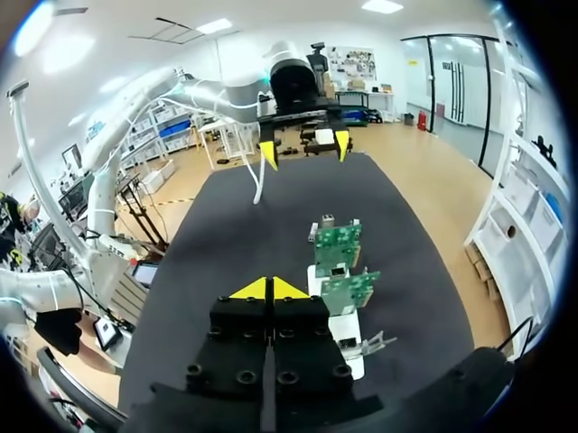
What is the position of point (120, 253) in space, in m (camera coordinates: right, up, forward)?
(-0.519, -0.146, 0.470)

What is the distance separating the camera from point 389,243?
365 millimetres

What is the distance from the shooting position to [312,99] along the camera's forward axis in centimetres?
26.6

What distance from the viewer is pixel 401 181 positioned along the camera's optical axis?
1.731 meters

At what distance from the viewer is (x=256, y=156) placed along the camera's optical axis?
280.4 centimetres

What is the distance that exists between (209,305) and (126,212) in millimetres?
2976

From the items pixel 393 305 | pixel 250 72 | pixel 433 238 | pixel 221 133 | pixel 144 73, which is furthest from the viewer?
pixel 144 73

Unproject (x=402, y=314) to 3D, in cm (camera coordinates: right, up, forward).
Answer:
(21.8, -18.1, 23.8)

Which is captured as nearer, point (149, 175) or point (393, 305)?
point (393, 305)

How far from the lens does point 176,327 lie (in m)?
0.284

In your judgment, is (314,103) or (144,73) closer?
(314,103)

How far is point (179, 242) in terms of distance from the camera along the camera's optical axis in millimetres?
482

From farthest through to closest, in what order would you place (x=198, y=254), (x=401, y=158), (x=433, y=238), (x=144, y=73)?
(x=144, y=73)
(x=401, y=158)
(x=433, y=238)
(x=198, y=254)

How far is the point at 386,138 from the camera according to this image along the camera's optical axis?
8.868ft

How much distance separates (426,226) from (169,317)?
68.20 inches

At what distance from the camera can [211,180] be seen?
29.10 inches

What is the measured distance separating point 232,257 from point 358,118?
13.101 ft

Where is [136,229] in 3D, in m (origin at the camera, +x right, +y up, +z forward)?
(-1.728, -0.250, 1.910)

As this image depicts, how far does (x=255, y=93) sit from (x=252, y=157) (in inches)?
98.68

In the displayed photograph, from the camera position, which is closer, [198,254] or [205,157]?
[198,254]

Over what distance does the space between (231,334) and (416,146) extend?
3436mm

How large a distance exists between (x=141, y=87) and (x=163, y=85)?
0.296 feet

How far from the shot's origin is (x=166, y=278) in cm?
38.5
